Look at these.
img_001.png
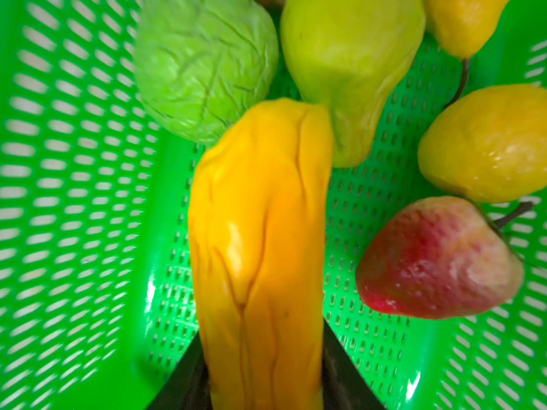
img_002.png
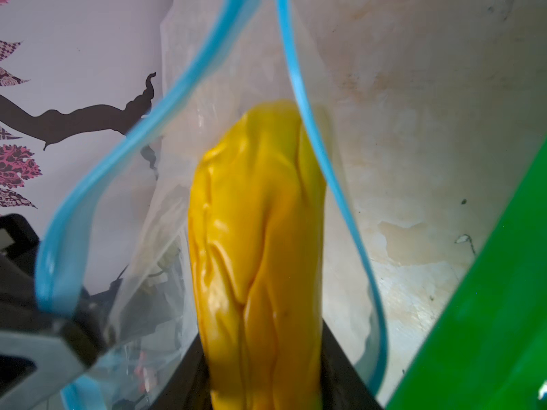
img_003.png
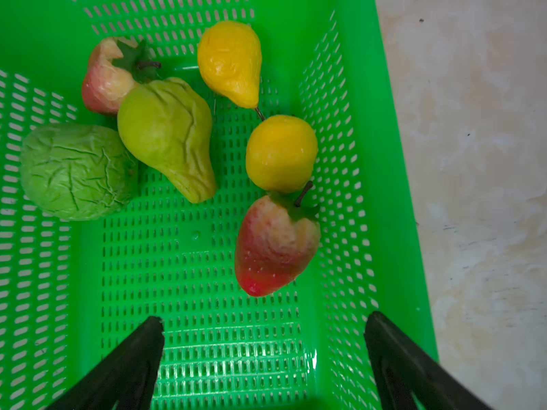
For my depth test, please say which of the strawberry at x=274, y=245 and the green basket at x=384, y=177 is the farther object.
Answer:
My answer is the strawberry.
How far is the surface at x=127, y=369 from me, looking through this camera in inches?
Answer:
Estimated at 2.8 inches.
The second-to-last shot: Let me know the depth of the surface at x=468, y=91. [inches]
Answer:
Looks like 5.4 inches.
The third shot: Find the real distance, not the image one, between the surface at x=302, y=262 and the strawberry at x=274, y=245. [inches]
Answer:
Around 0.9 inches, point to point.
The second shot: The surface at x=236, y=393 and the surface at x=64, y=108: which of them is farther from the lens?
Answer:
Looks like the surface at x=64, y=108.
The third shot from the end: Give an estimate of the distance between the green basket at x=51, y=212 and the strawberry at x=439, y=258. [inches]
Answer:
My estimate is 6.7 inches.
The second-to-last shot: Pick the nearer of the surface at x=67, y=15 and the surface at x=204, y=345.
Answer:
the surface at x=204, y=345
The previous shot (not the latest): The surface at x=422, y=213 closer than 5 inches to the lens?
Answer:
No
